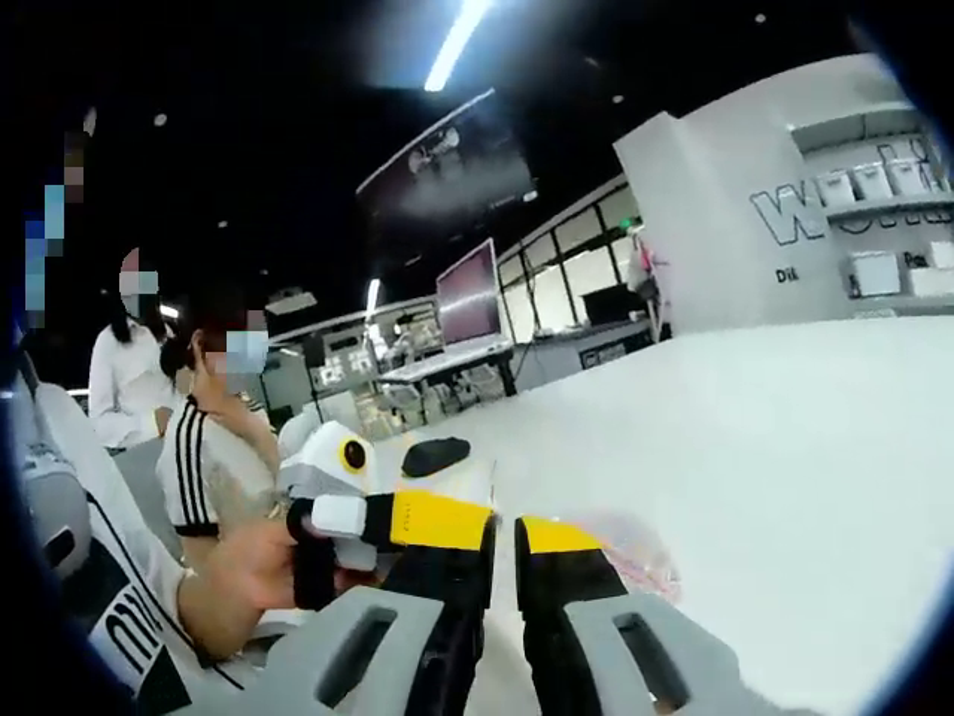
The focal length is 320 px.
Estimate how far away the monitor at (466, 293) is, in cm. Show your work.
Real size ≈ 22.0 cm
Opposite edges: (463, 256), (471, 337)
Size in pixels = √((471 − 463)² + (337 − 256)²) = 81 px
Depth = focal length × real size ÷ size in pixels = 320 × 22.0 ÷ 81 = 86.9 cm
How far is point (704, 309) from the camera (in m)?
2.315
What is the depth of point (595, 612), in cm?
5.0
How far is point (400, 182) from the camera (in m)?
0.764
